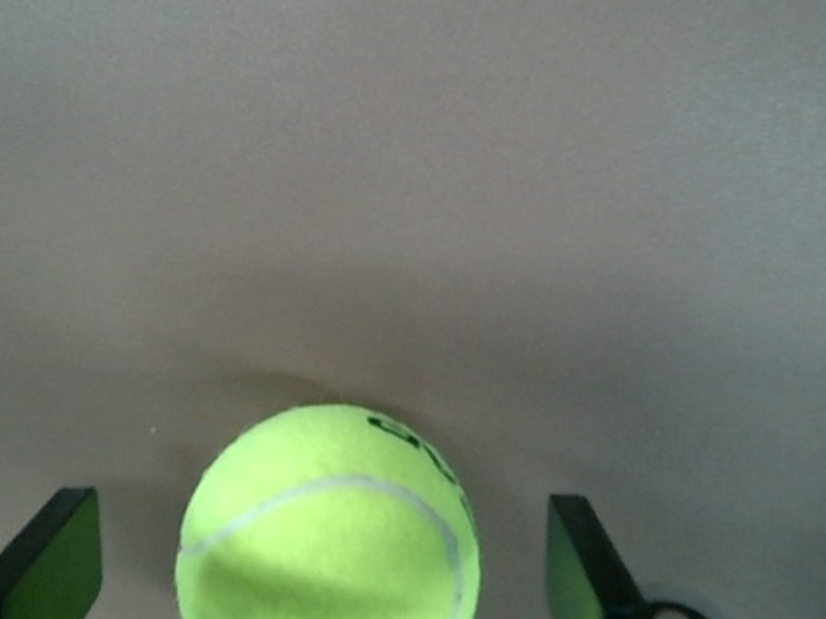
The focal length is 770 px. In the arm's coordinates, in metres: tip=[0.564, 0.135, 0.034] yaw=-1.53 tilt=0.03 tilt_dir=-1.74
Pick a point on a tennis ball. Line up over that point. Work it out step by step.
Tennis ball: pixel (328, 570)
Going straight down, the gripper lands at: (329, 511)
Gap right in the image ≈ 0.000 m
Gap up in the image ≈ -0.002 m
Image right, in the arm's axes = (cos(yaw), sin(yaw)) = (cos(-1.53), sin(-1.53)) = (0.041, -0.999)
Image up, in the arm's axes = (-sin(yaw), cos(yaw)) = (0.999, 0.041)
Move = gap right × image right + gap up × image up = 0.000 × (0.041, -0.999) + (-0.002) × (0.999, 0.041) = (-0.002, 0.000) m
New position = tip + move = (0.564, 0.135) + (-0.002, 0.000) = (0.562, 0.135) m
Length of the move = √((-0.002)² + 0.000²) = 0.002 m
Lined up before the move (within 0.02 m)? 0.002 < 0.02, so yes
